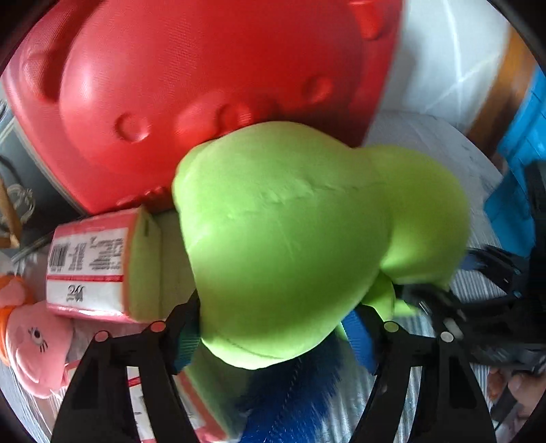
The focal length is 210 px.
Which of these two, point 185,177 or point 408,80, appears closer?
point 185,177

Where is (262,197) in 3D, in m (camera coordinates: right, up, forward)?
(-0.004, 0.014, 0.086)

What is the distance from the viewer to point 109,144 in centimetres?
8.4

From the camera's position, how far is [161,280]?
153 millimetres

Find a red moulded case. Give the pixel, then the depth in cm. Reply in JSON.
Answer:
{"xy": [205, 85], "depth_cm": 7.9}

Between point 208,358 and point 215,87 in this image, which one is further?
point 208,358

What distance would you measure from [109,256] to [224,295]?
97 mm

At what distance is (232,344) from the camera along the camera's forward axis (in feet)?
0.261

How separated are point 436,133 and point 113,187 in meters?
0.532

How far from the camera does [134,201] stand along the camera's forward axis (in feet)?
0.444

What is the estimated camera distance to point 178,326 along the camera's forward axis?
0.249ft

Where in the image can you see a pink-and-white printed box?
(89, 269)

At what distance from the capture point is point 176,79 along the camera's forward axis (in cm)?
7.1

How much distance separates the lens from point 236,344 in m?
0.079

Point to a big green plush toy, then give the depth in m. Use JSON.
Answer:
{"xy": [290, 239], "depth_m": 0.083}

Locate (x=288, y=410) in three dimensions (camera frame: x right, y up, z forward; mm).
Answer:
(11, -126, 107)

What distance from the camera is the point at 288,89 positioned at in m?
0.097

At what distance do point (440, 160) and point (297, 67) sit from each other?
32.6cm

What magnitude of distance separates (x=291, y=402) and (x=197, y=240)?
5.01 inches

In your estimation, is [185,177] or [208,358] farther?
[208,358]
